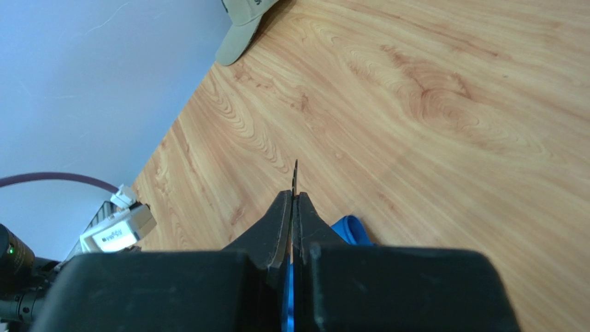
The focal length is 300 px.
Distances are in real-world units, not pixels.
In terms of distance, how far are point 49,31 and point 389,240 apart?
623 millimetres

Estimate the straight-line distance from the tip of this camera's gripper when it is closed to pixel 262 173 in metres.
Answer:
0.267

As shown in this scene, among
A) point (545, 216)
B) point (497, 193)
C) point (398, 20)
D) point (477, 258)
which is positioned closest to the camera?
point (477, 258)

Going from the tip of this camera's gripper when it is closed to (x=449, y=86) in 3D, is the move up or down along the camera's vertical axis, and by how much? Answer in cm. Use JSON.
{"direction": "up", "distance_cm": 9.2}

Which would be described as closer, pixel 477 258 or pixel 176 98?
pixel 477 258

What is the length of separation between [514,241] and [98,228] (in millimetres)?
340

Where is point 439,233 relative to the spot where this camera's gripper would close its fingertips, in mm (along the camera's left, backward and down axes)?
(-127, -103, 41)

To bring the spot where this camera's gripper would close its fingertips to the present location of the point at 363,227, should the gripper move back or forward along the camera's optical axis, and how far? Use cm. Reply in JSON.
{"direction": "forward", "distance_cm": 14.6}

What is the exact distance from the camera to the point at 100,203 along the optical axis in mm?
731

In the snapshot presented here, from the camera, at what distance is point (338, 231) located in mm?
290

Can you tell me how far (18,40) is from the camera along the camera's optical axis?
0.487 m

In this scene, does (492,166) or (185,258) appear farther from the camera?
(492,166)

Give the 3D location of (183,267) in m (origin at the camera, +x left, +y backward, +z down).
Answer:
(0.012, -0.033, 0.011)

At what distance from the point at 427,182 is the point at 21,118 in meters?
0.700

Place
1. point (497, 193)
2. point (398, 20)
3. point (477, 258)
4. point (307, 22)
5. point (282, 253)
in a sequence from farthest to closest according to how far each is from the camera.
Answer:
point (307, 22), point (398, 20), point (497, 193), point (282, 253), point (477, 258)

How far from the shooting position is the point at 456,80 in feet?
0.928

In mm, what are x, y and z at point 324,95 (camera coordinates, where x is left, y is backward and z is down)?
(-43, -384, -90)

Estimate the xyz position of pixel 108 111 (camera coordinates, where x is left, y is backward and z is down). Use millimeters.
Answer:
(381, -615, -111)

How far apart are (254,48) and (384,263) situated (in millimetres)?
543

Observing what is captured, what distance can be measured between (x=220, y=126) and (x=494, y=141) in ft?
1.314

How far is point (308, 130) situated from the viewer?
0.383 meters

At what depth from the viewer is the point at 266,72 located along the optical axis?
48.1cm

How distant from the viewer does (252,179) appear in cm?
42.2

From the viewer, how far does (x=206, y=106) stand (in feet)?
1.863

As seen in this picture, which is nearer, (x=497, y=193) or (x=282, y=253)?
(x=282, y=253)

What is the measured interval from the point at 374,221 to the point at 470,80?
0.160m

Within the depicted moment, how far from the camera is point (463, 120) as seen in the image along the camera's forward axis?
268 millimetres
